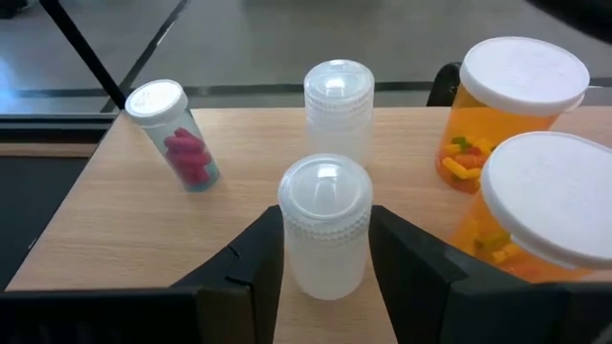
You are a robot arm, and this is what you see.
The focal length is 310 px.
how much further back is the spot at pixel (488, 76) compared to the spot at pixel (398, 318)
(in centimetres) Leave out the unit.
4.0
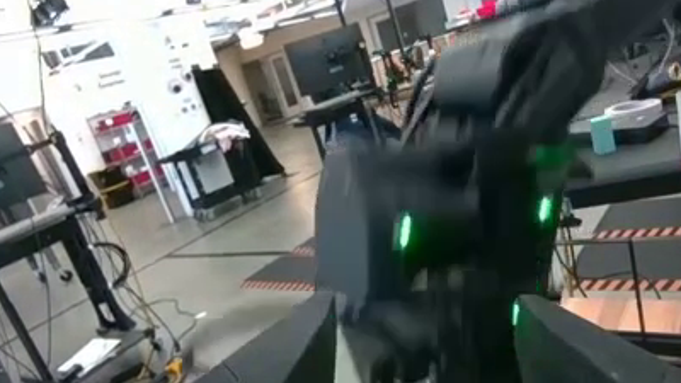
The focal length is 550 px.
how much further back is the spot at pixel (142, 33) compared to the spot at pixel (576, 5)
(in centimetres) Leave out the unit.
504.4
